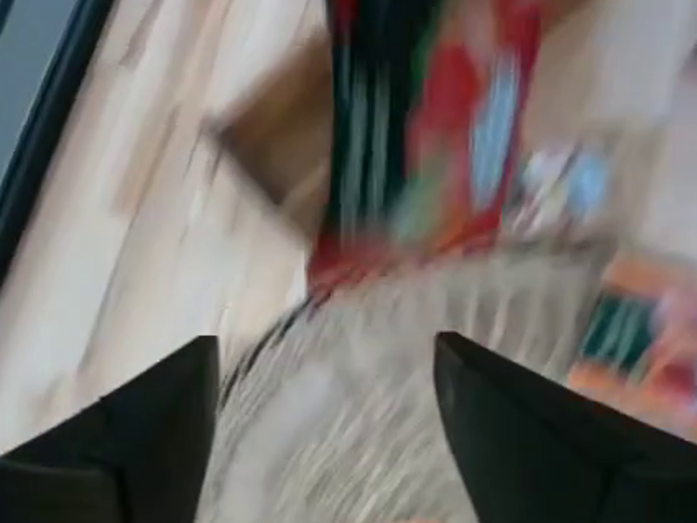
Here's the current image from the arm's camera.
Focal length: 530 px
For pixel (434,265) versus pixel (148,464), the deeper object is pixel (434,265).
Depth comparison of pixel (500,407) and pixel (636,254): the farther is pixel (636,254).
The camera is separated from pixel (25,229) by 0.38 m.
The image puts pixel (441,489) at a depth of 0.28 m.
